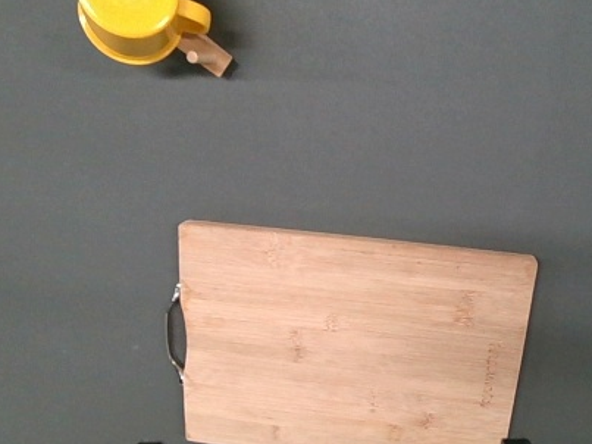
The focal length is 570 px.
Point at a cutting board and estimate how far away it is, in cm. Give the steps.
Pixel: (353, 350)
Opposite edges: (187, 334), (519, 369)
Size in the image = sqrt((519 - 187)^2 + (369 - 334)^2) = 334 px
Real size ≈ 32.5 cm
Depth = focal length * real size / size in the image = 570 * 32.5 / 334 = 55.5 cm
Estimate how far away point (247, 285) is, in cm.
54.2
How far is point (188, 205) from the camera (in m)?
0.54
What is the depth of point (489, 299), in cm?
51.9
